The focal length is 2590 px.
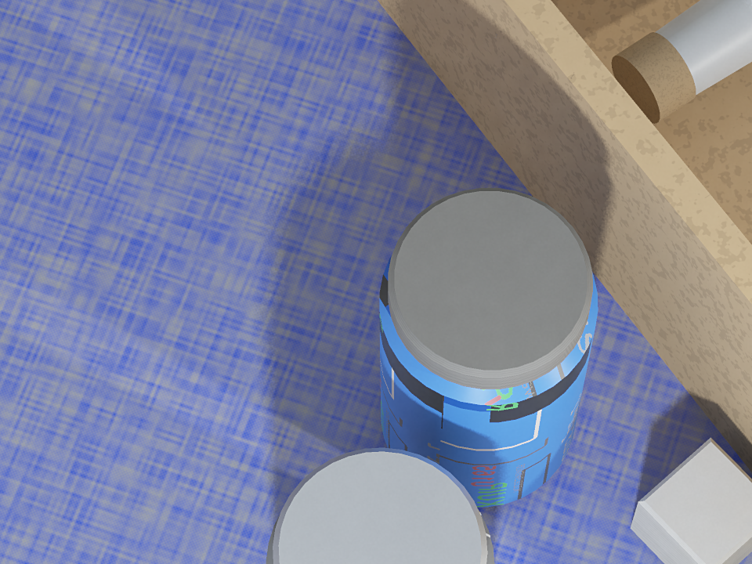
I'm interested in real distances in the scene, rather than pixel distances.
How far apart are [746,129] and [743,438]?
0.438 feet

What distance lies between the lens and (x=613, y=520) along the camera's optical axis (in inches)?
37.69

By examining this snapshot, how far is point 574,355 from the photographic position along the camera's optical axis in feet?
2.791

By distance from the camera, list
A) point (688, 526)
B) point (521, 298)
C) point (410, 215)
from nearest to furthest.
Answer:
point (521, 298)
point (688, 526)
point (410, 215)

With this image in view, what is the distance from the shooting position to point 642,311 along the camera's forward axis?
0.968 meters

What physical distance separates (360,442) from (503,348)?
0.149m

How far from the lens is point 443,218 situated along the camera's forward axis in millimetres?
850

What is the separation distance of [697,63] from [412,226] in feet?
0.569

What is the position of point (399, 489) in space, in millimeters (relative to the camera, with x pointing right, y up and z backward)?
(8, -67, -843)

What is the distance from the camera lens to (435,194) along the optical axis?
1.007 metres

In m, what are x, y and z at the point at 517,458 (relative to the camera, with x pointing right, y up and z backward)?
(0.049, -0.062, -0.906)

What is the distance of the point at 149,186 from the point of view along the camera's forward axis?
1009mm

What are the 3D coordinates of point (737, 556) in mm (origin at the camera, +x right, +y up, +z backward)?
(130, -99, -931)

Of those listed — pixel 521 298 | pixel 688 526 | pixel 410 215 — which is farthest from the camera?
pixel 410 215

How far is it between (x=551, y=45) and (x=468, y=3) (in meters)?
0.054

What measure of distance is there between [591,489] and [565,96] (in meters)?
0.153

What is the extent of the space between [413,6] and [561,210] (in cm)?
9.8

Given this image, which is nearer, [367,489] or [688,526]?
[367,489]

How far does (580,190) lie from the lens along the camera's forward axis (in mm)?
950

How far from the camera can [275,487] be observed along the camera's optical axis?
963 mm

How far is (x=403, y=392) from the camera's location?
875 millimetres
